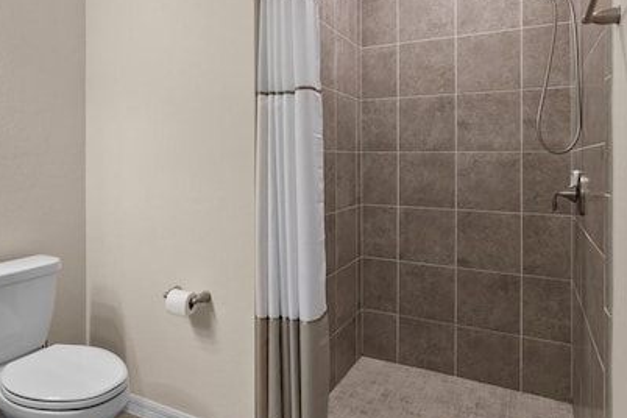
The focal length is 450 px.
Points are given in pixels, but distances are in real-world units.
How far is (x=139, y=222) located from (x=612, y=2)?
197 cm

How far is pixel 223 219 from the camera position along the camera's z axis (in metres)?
1.89

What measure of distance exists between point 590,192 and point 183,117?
1.61m

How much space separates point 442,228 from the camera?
2.62 meters

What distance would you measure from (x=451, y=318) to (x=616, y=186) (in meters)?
1.61

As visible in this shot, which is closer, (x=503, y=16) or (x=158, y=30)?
(x=158, y=30)

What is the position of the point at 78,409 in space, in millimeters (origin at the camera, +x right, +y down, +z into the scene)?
(-742, 627, 1423)

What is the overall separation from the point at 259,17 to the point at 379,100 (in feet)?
3.75

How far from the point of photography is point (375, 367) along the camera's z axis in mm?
2772

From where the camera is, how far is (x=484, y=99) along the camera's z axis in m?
2.44

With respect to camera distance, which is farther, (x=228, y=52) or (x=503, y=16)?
(x=503, y=16)

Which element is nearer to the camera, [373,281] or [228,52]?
[228,52]

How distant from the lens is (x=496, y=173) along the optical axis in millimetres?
2465

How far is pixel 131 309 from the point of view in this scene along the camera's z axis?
2178mm

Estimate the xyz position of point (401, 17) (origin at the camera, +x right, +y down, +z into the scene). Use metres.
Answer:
(0.52, -1.13, 2.59)

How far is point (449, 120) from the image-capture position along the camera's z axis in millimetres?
2532

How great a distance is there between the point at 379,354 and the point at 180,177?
5.53 feet

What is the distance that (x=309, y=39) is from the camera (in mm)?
1684

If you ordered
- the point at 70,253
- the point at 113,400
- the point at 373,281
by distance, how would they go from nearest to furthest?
the point at 113,400
the point at 70,253
the point at 373,281

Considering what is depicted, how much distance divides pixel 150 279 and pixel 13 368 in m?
0.65

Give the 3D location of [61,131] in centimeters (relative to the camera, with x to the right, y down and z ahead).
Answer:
(-124, -38, 211)

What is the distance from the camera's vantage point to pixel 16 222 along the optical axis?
1949 millimetres

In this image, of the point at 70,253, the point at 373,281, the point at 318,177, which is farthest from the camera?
the point at 373,281
